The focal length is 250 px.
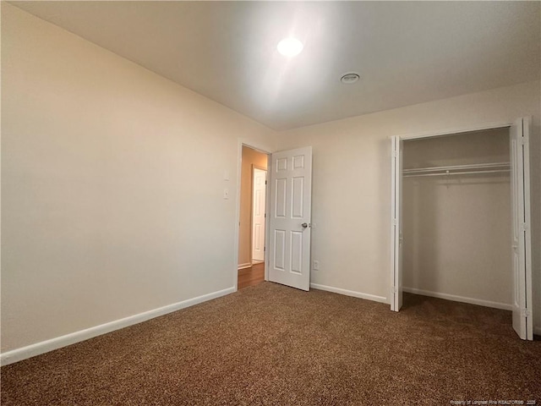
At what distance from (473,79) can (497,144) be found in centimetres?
120

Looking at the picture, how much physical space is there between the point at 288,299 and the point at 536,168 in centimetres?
298

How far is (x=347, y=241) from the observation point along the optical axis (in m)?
3.51

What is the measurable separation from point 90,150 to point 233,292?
2.35 metres

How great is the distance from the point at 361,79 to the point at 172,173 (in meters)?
2.23

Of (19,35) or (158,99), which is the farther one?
(158,99)

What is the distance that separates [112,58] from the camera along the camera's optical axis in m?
2.23

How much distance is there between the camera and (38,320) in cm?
185

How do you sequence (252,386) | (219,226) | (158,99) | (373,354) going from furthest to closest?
(219,226), (158,99), (373,354), (252,386)

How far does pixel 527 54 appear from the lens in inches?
82.1

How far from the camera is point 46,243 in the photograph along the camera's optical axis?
6.18 ft

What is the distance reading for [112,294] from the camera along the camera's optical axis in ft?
7.38

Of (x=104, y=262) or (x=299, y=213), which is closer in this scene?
(x=104, y=262)

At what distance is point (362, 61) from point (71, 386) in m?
3.23

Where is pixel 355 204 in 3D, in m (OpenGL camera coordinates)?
(1.19, -0.02, -3.47)

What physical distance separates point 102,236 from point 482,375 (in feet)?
10.2

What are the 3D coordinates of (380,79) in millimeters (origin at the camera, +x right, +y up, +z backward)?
(1124, 1253, -2516)

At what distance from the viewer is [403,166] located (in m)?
3.70

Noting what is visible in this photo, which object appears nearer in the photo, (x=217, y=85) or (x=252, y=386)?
(x=252, y=386)

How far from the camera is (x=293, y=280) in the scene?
12.3 ft

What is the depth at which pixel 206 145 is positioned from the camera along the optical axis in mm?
3094

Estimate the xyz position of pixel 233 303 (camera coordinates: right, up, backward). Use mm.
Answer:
(-447, -1219, -3004)

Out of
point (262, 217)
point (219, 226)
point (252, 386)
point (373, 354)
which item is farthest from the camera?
point (262, 217)
